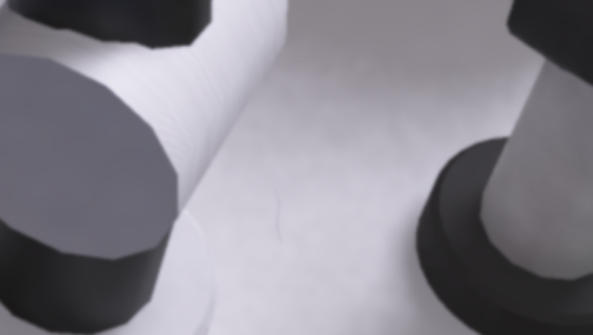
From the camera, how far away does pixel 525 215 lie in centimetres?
105.7

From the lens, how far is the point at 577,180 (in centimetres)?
102.5

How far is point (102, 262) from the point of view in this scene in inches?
37.42

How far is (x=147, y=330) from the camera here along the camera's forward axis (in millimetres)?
1001

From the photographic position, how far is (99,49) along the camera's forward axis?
84.9 cm

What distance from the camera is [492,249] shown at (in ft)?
3.549

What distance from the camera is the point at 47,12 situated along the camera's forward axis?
850mm

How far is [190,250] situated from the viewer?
1.037 meters
